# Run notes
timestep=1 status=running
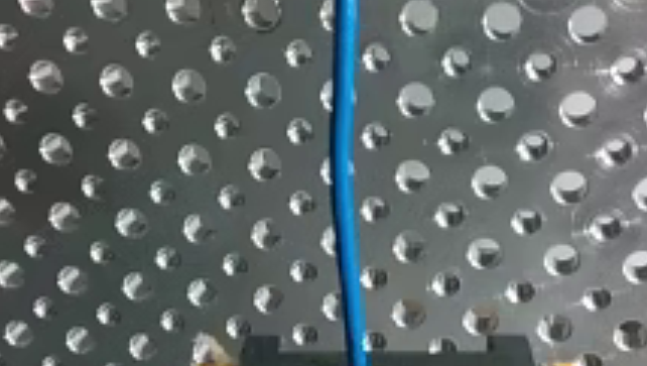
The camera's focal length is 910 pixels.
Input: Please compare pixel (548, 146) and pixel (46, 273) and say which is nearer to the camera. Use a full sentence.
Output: For pixel (548, 146) versus pixel (46, 273), closer to the camera is pixel (548, 146).
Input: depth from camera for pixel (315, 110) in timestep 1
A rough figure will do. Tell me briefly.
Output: The camera depth at pixel (315, 110) in timestep 1 is 24 centimeters.
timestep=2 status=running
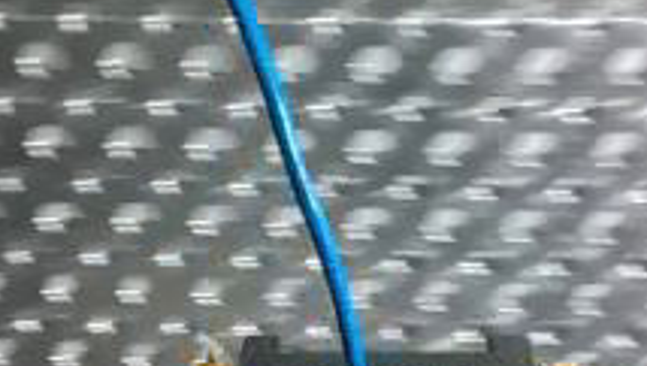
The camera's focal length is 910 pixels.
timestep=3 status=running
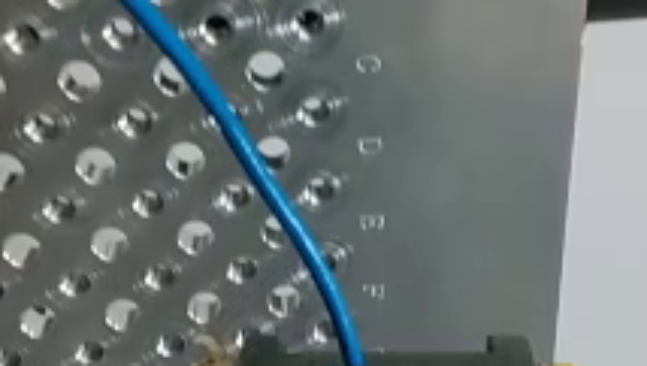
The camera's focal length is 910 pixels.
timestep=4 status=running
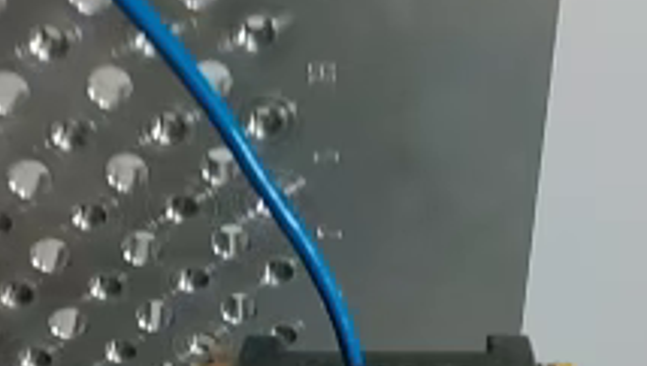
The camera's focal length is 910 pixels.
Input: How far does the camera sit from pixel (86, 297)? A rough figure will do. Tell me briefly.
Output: The camera sees pixel (86, 297) at a depth of 21 centimeters.
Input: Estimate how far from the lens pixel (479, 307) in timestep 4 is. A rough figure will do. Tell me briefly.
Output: Pixel (479, 307) in timestep 4 is at a depth of 23 centimeters.
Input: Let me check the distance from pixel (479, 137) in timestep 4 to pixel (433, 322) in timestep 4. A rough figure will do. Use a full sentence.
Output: The distance of pixel (479, 137) in timestep 4 from pixel (433, 322) in timestep 4 is about 5 centimeters.
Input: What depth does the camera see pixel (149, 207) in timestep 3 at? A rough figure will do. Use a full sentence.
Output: Looking through the camera, pixel (149, 207) in timestep 3 is about 22 centimeters away.
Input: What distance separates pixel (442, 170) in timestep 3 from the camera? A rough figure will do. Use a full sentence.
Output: The estimated depth of pixel (442, 170) in timestep 3 from the camera is 22 centimeters.
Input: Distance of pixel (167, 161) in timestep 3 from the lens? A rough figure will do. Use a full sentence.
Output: Along the camera's viewing axis, pixel (167, 161) in timestep 3 is 21 centimeters out.
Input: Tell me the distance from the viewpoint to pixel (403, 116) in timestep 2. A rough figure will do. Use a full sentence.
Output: Pixel (403, 116) in timestep 2 appears at a camera distance of 22 centimeters.
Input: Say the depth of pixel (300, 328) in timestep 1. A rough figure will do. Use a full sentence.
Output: The image puts pixel (300, 328) in timestep 1 at a depth of 26 centimeters.
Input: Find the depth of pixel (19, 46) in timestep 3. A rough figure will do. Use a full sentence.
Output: The range from the camera to pixel (19, 46) in timestep 3 is 20 centimeters.
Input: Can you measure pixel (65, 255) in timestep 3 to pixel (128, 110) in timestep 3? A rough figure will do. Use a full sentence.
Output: The vector from pixel (65, 255) in timestep 3 to pixel (128, 110) in timestep 3 has a length of 4 centimeters.
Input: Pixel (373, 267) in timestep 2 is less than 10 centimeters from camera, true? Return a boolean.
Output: false
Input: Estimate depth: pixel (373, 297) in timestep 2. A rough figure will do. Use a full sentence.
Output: The image puts pixel (373, 297) in timestep 2 at a depth of 23 centimeters.
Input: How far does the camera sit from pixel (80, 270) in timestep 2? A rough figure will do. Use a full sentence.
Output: The camera's distance to pixel (80, 270) in timestep 2 comes out to 24 centimeters.
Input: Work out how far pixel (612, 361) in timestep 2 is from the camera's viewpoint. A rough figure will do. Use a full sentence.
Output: The image puts pixel (612, 361) in timestep 2 at a depth of 23 centimeters.
